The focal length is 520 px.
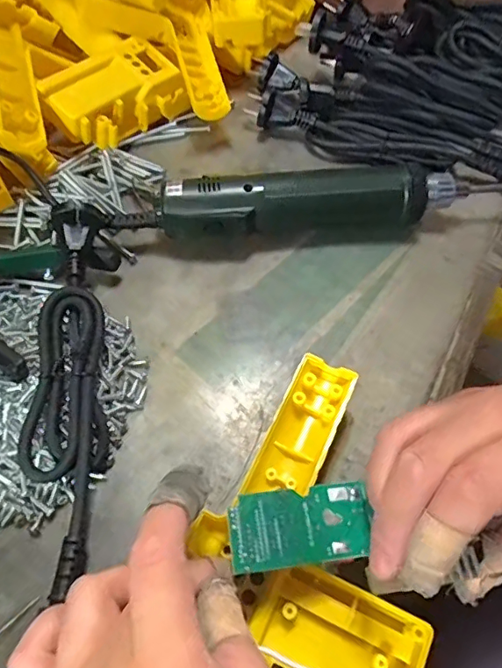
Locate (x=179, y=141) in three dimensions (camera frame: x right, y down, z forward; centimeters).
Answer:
(-6.4, -17.2, 46.0)

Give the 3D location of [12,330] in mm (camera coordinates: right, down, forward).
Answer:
(-151, -2, 326)

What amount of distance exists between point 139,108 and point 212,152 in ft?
0.23

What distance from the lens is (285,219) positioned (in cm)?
36.7

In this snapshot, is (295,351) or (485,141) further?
(485,141)

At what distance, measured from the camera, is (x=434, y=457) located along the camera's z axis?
0.650 feet

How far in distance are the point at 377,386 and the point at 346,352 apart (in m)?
0.03

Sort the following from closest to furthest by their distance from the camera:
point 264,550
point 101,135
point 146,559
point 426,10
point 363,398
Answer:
point 146,559 → point 264,550 → point 363,398 → point 101,135 → point 426,10

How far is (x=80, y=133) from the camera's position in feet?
1.34

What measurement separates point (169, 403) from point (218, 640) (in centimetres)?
14.4

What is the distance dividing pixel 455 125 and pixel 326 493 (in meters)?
0.34

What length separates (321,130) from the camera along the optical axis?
1.469ft

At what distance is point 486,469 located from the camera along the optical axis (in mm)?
183

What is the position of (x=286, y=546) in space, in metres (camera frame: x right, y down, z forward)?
(0.016, 0.094, 0.227)

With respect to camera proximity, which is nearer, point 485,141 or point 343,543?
point 343,543

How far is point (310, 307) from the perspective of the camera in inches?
13.63

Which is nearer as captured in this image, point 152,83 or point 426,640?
point 426,640

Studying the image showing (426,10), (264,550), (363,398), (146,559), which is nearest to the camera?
(146,559)

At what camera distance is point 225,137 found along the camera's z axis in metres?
0.46

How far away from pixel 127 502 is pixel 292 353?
13.1 centimetres

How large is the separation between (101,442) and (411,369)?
0.628 ft

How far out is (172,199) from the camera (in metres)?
0.36

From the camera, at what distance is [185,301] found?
35.4 centimetres
